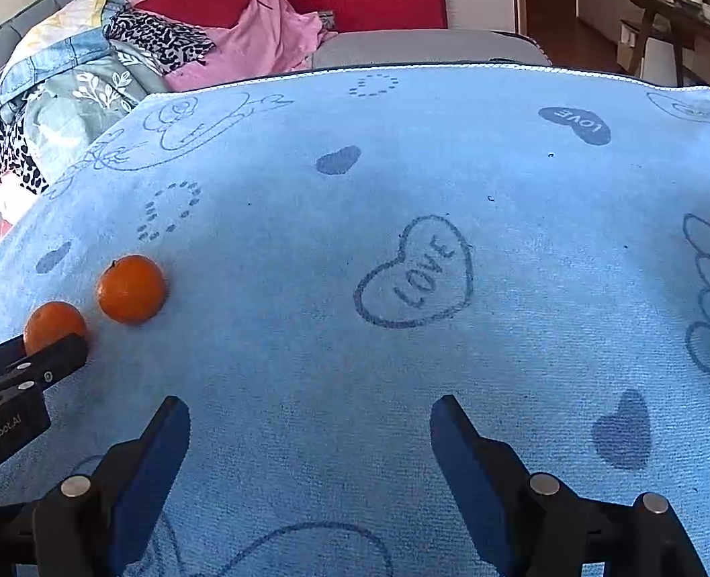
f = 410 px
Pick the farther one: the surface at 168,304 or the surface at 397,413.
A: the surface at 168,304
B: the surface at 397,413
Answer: A
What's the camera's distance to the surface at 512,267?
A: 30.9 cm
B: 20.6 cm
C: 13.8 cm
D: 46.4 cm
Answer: B
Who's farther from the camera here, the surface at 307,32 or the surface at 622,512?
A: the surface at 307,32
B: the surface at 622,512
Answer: A
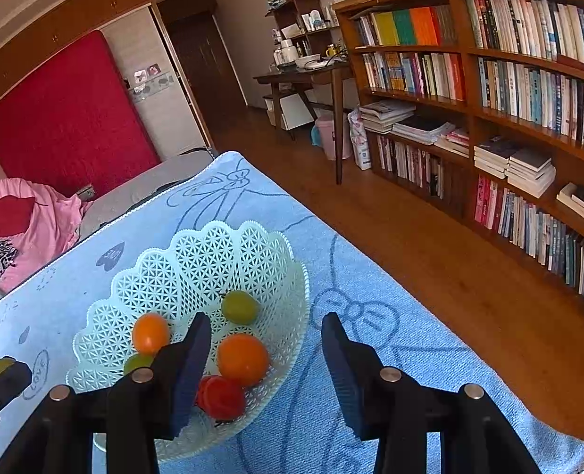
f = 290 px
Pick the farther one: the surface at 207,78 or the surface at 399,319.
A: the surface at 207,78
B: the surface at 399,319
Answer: A
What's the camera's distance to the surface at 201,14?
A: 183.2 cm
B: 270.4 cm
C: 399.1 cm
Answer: C
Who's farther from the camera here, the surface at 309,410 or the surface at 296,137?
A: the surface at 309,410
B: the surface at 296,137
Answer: B
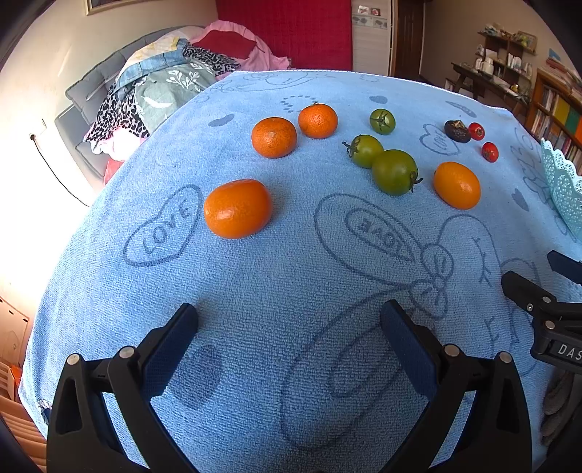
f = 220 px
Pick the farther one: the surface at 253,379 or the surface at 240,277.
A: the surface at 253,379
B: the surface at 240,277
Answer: B
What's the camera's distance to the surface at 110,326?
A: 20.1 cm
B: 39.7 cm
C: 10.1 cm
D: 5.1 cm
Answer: C
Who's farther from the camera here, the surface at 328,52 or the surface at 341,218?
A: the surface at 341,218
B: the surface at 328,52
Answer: B
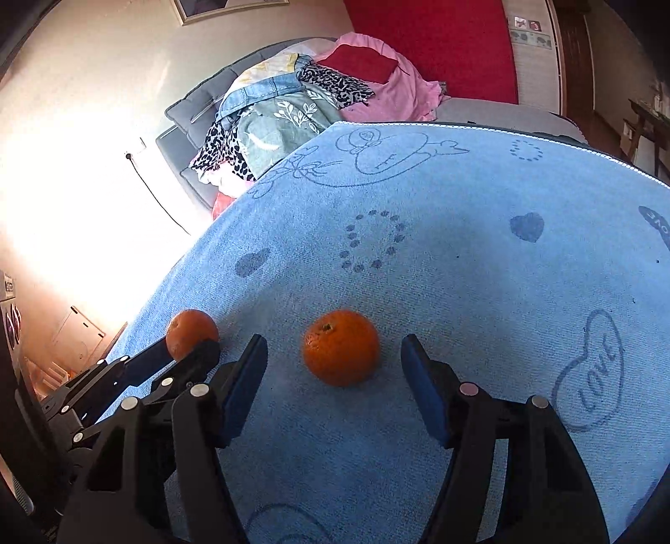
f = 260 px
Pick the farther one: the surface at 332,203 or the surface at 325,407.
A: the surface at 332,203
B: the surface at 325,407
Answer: A
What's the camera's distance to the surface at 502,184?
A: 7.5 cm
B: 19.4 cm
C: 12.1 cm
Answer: B
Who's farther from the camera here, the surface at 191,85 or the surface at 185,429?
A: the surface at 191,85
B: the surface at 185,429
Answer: A
